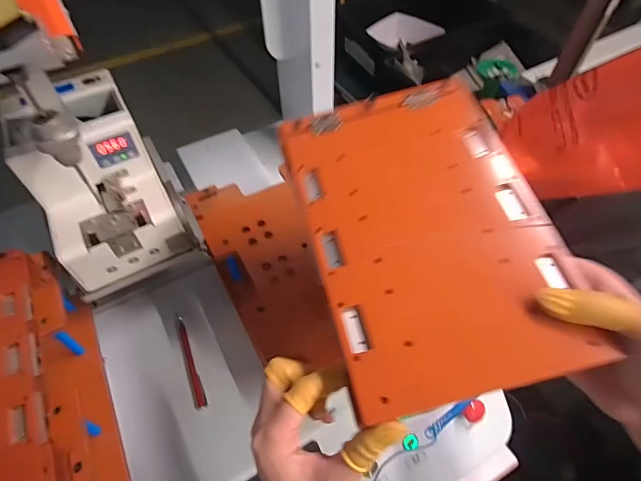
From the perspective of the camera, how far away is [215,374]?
50.3 centimetres

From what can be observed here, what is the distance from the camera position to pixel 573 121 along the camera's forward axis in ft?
1.830

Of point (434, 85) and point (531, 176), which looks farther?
point (531, 176)

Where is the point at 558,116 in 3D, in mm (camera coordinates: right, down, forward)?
(333, -173, 578)

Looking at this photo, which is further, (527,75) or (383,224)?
(527,75)

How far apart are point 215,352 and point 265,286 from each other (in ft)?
0.517

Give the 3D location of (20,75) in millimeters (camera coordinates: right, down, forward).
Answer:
(-223, -122, 291)

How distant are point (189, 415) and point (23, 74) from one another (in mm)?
383

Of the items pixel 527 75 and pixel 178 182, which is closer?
pixel 178 182

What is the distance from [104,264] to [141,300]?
0.447ft

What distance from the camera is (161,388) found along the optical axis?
0.490 m

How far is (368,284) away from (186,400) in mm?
328

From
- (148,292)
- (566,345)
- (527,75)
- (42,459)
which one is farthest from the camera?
(527,75)

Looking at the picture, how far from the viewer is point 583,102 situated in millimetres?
542

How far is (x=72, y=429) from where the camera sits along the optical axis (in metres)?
0.340

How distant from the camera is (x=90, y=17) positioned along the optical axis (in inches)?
26.84

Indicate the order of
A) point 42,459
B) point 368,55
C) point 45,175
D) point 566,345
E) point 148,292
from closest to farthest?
point 566,345 < point 42,459 < point 45,175 < point 148,292 < point 368,55

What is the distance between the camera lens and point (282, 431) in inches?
10.20

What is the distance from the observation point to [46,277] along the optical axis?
0.432 metres

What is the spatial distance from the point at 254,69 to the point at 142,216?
510 millimetres

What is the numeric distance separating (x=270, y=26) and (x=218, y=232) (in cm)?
31.0

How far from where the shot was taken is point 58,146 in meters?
0.331

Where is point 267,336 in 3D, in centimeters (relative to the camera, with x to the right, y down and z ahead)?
(-5.3, 9.5, 39.2)
